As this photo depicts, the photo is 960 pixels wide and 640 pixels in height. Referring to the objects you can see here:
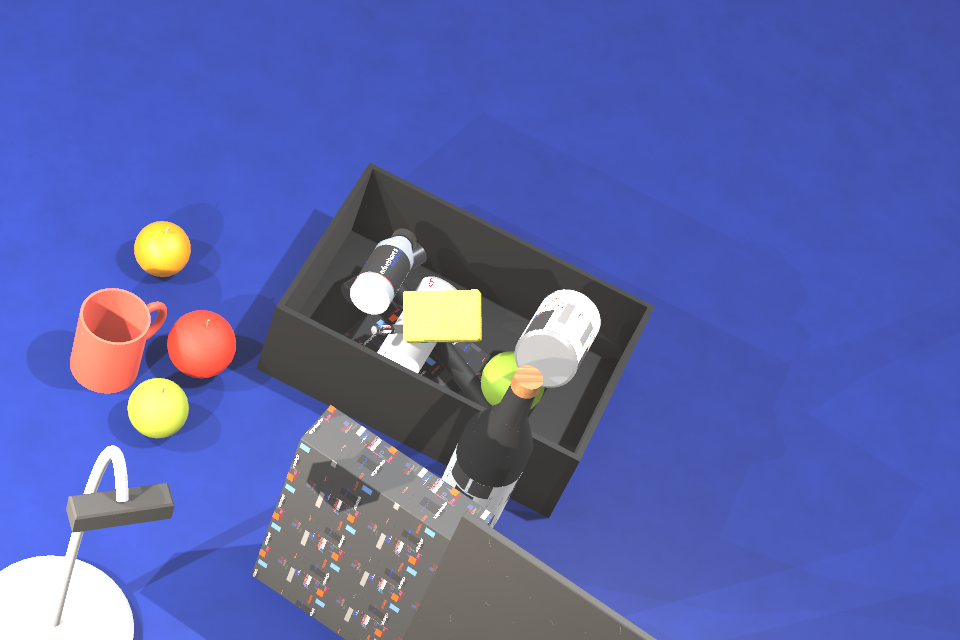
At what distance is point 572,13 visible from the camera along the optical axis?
3.061m

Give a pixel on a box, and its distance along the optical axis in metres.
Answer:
(358,531), 2.230 metres

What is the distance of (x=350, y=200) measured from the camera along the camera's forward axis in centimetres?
258.6

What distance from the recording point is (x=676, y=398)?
269.4 centimetres

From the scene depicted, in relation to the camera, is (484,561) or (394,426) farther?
(394,426)

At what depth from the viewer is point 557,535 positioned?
8.284 ft

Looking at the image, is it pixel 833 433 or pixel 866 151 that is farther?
pixel 866 151

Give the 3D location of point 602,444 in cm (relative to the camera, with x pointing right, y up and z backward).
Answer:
(14.6, -14.8, -262.1)

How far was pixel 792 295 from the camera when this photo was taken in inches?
112.19

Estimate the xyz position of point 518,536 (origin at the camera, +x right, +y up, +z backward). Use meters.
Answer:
(0.044, -0.246, -2.510)

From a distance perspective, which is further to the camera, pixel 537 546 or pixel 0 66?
pixel 0 66

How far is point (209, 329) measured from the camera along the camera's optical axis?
2.480 metres

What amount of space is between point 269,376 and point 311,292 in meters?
0.137

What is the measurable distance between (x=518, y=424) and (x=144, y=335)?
0.437 meters

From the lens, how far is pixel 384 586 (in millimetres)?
2267

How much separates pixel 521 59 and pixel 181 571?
0.951 meters

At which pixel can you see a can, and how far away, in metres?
[559,336], 2.463 metres

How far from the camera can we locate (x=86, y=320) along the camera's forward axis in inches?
97.22

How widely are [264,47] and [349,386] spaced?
1.881 ft
